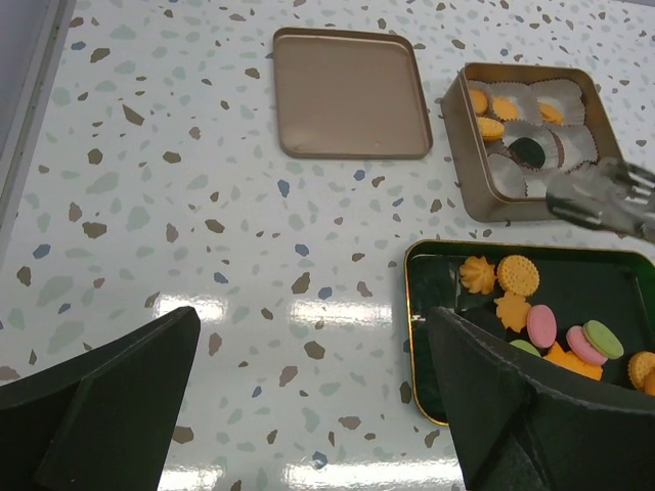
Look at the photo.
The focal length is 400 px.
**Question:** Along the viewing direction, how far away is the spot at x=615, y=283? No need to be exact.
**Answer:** 47 centimetres

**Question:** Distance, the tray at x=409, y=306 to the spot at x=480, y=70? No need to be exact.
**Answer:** 31 centimetres

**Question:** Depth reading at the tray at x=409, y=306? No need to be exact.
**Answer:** 39 centimetres

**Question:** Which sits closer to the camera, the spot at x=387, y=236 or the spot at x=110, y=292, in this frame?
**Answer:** The spot at x=110, y=292

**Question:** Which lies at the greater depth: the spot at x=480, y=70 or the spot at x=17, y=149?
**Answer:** The spot at x=480, y=70

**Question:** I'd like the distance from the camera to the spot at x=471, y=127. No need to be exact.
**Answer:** 45 centimetres

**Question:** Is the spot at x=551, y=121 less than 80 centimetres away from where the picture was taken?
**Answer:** Yes

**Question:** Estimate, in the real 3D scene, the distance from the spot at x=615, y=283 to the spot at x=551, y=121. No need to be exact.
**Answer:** 22 centimetres

